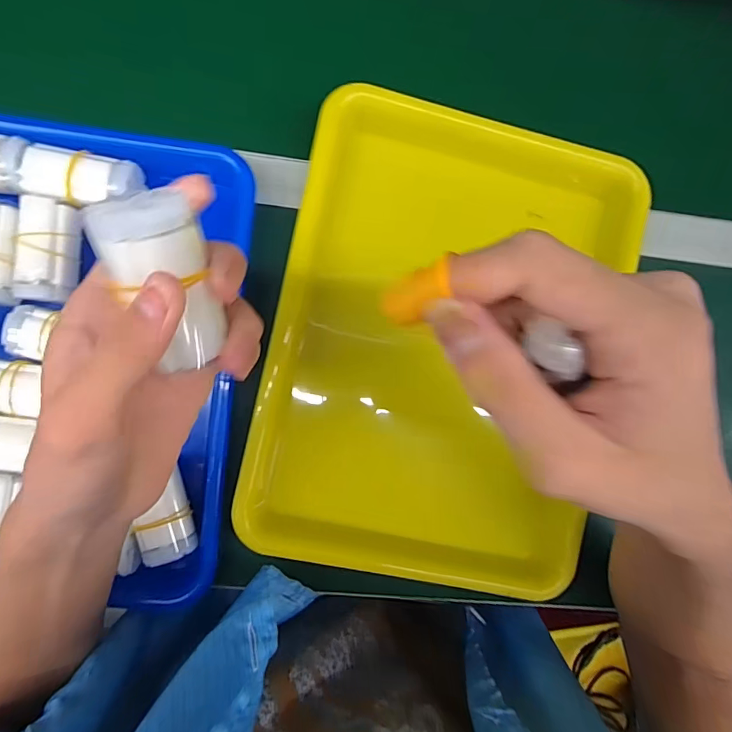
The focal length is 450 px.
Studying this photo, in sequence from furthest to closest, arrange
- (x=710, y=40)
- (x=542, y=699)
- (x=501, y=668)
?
(x=710, y=40) → (x=501, y=668) → (x=542, y=699)

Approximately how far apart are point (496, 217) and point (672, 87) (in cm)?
65.1

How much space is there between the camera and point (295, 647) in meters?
0.316

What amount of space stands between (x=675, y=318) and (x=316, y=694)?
0.989 feet

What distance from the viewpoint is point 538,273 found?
0.125 metres

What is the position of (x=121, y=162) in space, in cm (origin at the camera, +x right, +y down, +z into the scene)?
(-16.9, -14.1, 31.5)

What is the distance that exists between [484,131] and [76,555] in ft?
1.265

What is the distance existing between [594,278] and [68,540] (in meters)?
0.227

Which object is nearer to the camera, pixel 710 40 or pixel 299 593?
pixel 299 593

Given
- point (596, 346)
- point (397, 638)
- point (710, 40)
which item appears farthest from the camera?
point (710, 40)

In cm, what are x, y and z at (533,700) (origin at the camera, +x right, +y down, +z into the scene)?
(10.8, 21.6, 29.2)

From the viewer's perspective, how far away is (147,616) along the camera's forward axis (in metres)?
0.318

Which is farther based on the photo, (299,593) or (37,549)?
(299,593)

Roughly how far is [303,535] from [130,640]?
0.407 feet

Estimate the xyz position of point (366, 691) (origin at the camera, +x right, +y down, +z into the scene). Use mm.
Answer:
(0, 219, 306)

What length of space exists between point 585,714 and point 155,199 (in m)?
0.355

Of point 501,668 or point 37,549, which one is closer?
point 37,549

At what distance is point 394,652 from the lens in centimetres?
36.9

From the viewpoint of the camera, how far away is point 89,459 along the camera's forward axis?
0.160 m

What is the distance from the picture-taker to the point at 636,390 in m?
0.125

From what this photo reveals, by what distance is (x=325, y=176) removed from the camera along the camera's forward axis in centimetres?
32.2

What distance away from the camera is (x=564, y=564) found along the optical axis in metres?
0.335

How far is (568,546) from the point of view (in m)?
0.335
